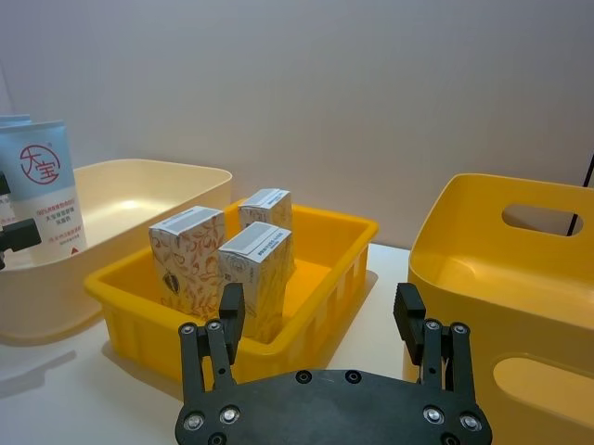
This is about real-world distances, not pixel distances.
Distance between pixel (575, 260) and pixel (246, 344) please
~395 mm
Distance between pixel (434, 371) and pixel (243, 187) please
~482 mm
Distance between pixel (298, 170) and pixel (535, 143) please
~297 mm
Distance of pixel (522, 172) from the lens?
~425 mm
